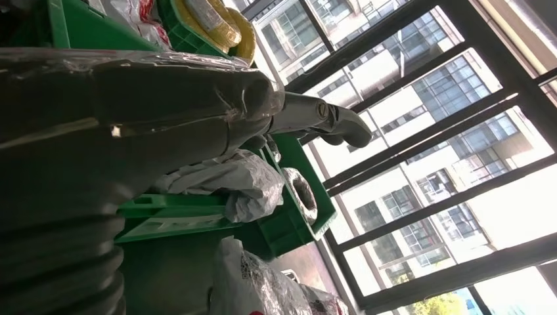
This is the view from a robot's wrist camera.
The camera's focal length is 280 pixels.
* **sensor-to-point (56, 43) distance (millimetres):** 295
